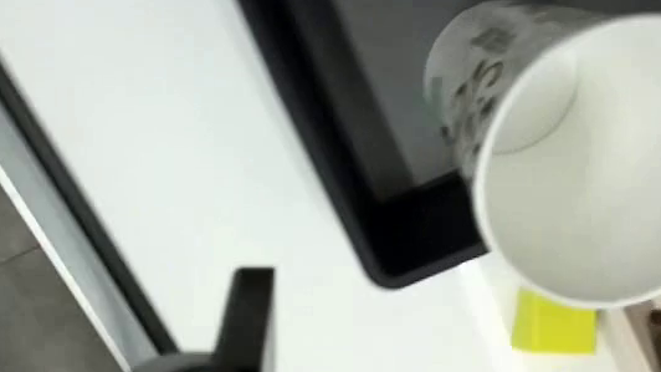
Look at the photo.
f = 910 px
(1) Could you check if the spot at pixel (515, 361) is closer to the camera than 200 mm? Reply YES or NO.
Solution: NO
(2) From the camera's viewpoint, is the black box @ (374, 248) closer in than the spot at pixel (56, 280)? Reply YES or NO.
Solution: YES
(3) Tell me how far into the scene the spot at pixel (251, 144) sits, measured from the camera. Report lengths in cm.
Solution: 37.2 cm
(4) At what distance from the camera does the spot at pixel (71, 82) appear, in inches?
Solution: 13.9 in
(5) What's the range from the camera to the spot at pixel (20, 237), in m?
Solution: 1.263 m
